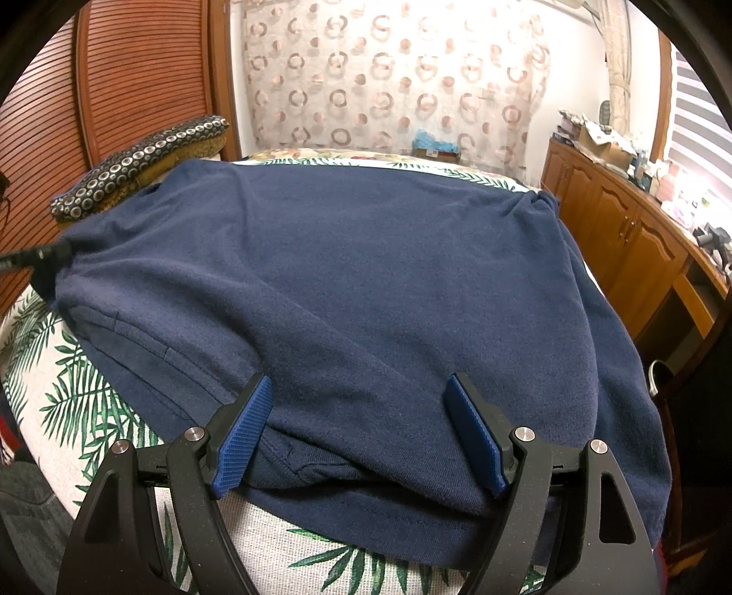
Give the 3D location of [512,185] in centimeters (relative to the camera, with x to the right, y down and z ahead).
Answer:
(21.1, -16.2, 32.1)

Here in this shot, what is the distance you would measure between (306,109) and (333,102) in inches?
8.41

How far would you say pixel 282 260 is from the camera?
0.182 meters

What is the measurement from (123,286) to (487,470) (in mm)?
240

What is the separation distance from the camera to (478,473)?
72 mm

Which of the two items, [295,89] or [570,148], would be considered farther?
[295,89]

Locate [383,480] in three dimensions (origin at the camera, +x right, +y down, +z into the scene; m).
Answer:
(0.009, 0.064, 0.088)

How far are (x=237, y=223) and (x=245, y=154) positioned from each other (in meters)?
2.374

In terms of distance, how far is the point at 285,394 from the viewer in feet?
0.366

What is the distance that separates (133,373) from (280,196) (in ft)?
0.655

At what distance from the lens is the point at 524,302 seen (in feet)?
0.470

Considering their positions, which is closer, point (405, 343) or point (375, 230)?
point (405, 343)

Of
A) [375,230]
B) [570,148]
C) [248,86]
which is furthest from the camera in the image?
[248,86]

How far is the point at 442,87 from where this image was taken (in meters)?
1.459

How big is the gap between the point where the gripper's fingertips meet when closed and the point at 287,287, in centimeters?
7.2

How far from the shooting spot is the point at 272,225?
0.212m

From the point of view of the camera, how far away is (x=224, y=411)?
0.082 m

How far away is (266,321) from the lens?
0.428 feet

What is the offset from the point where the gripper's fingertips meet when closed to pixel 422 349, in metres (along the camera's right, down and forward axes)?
(0.029, -0.014, 0.002)

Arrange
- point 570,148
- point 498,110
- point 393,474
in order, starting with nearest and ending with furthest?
1. point 393,474
2. point 570,148
3. point 498,110

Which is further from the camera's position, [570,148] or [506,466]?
[570,148]

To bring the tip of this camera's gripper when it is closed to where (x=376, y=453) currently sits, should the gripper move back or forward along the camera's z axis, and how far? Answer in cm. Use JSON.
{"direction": "back", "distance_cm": 4.0}

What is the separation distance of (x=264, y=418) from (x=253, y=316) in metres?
0.053

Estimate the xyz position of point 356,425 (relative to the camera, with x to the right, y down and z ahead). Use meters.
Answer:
(-0.001, 0.046, 0.100)

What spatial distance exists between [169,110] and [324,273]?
1.249m

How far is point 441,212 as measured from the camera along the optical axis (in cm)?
21.4

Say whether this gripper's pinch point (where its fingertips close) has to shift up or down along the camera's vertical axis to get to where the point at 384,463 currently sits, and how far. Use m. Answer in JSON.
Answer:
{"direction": "down", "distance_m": 0.018}
